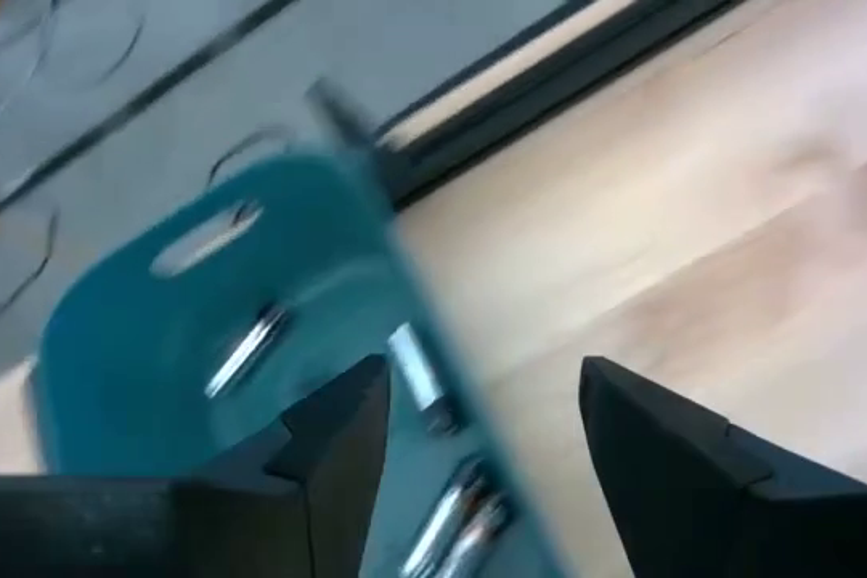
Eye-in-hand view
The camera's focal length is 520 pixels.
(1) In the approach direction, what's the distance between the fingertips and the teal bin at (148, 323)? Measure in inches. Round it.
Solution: 4 in more.
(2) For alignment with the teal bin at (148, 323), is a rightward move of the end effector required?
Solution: no
